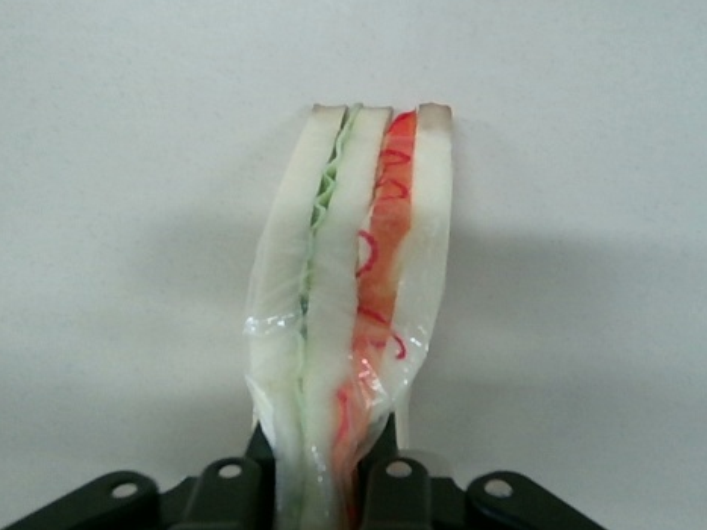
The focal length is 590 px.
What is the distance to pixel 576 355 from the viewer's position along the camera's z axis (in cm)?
22.5

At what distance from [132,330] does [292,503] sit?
0.118 m

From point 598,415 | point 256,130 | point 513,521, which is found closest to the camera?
point 513,521

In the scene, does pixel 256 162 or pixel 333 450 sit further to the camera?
pixel 256 162

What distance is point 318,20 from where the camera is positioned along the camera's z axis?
0.634 ft

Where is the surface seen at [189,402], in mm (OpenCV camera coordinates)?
(-61, 51, 224)

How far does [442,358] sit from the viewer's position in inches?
8.77

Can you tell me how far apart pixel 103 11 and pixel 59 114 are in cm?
3.7

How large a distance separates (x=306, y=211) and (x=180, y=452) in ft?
0.399

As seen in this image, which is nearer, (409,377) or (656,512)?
(409,377)

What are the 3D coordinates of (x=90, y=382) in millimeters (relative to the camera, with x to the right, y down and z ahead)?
(-96, 43, 220)

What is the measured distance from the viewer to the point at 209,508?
0.358 feet

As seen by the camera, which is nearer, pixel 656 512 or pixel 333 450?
pixel 333 450

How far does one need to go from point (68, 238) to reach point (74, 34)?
2.70 inches

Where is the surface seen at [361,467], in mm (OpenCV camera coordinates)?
(2, 43, 127)

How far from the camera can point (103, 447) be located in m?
0.226

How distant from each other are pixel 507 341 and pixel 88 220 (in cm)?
15.8

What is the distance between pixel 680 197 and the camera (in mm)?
211

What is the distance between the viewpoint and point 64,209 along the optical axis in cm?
20.5

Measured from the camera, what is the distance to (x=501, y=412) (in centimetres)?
22.9

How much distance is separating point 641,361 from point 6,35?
10.00 inches

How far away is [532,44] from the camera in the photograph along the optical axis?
19.7 cm

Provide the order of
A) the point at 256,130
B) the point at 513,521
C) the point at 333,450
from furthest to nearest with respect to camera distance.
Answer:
1. the point at 256,130
2. the point at 333,450
3. the point at 513,521
